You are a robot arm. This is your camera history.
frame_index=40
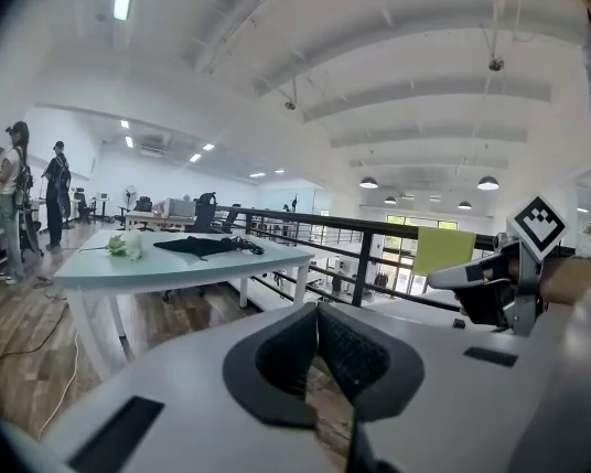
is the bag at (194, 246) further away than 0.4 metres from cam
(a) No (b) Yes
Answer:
b
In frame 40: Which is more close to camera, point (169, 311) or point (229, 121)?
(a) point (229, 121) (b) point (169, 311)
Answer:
b
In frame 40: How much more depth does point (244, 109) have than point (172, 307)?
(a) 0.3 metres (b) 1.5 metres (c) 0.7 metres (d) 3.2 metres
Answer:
b
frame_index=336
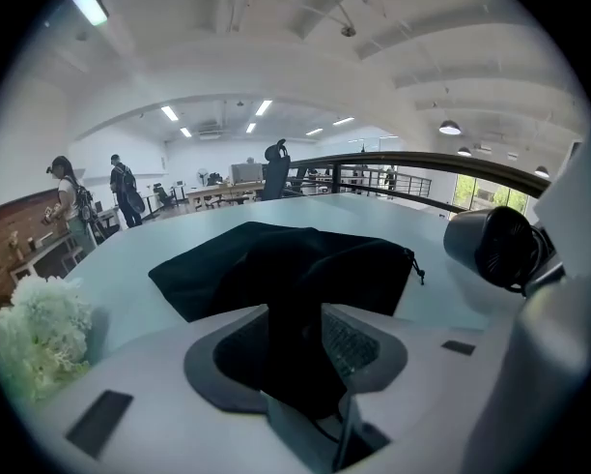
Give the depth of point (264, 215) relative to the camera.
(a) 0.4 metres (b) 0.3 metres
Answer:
a
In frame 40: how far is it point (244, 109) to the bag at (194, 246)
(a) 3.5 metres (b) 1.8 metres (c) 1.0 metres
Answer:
a
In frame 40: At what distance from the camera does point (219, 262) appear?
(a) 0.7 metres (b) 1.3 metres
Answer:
a
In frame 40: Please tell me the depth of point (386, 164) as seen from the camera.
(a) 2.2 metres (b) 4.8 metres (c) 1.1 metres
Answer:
b
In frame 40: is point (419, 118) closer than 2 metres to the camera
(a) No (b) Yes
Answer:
a
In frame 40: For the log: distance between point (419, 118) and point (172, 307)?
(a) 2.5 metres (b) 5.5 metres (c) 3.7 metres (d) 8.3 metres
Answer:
b
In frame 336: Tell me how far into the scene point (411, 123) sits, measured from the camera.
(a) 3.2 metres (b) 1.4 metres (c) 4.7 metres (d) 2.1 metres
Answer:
a
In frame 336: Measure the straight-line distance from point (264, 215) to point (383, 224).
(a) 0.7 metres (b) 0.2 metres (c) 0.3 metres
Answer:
c
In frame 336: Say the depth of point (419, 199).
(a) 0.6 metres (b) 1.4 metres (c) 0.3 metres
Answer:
a
